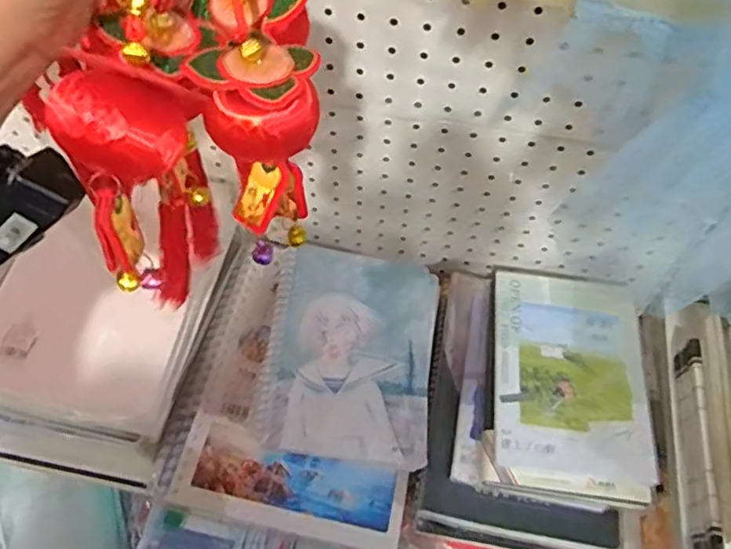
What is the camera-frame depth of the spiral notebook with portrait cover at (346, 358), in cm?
58.5
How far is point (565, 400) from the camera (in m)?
0.58
